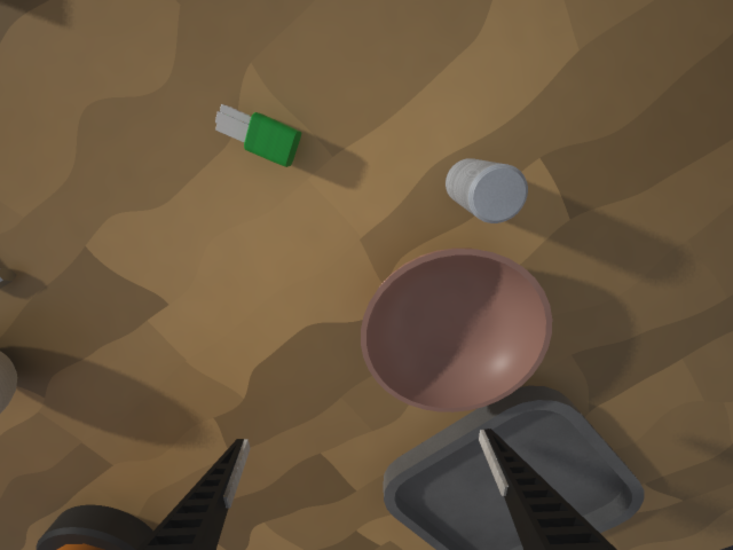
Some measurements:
camera range gap the tray located at (470, 490) over the plug located at (260, 134):
0.10 meters.
the cylinder located at (487, 189) camera depth:
0.12 meters.
range to pixel (57, 7):
0.14 meters.
camera depth of the bowl located at (456, 330):
0.20 meters.
camera-to-pixel (128, 275) distance:
0.19 meters.
pixel (401, 429) distance to camera:
0.23 meters.
nearest pick (pixel (49, 53), pixel (648, 435)):
Pixel (49, 53).
the plug located at (260, 134) to the tray located at (470, 490) straight line:
0.27 meters.
